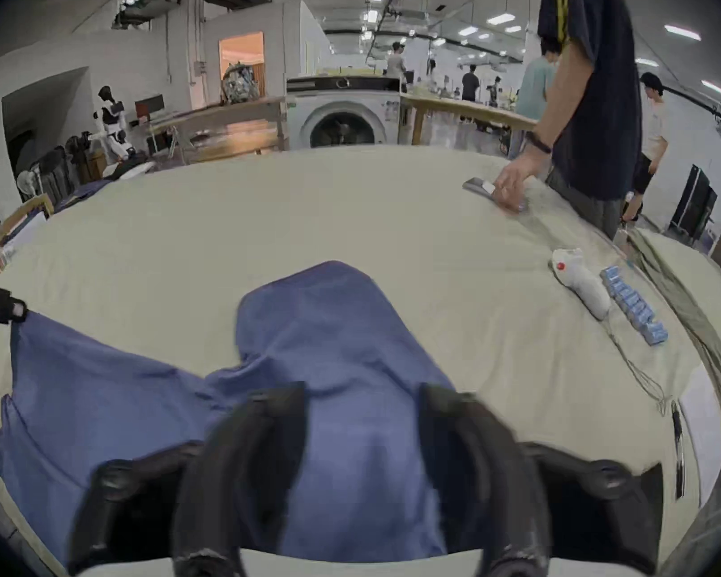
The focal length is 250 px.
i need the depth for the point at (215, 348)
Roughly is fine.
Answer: 23 cm.
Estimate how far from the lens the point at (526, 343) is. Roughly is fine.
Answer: 24 cm.
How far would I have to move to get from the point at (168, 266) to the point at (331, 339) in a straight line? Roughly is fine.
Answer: 29 cm.
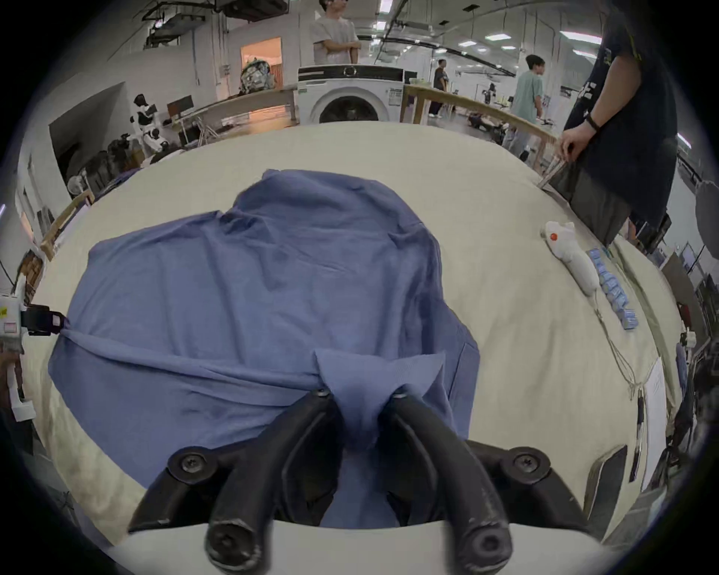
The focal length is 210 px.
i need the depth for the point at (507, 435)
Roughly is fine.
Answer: 11 cm.
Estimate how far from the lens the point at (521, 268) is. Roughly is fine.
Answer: 20 cm.
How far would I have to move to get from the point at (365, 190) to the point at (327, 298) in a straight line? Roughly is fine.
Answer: 13 cm.
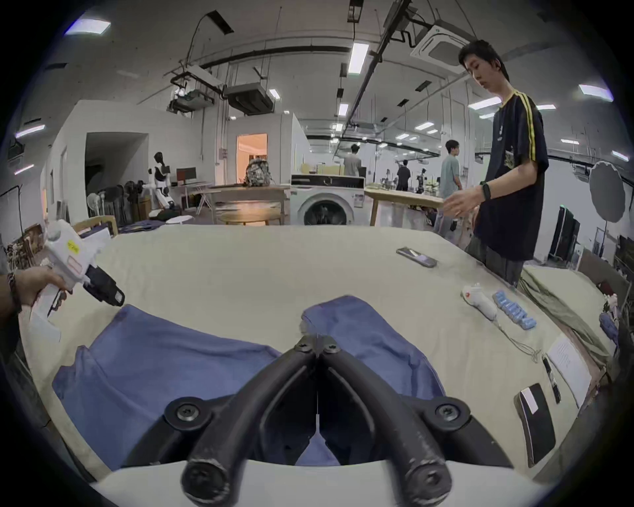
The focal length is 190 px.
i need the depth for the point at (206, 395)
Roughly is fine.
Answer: 19 cm.
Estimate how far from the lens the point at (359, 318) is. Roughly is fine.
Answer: 34 cm.
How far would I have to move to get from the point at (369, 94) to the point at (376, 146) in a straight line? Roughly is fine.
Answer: 234 cm.
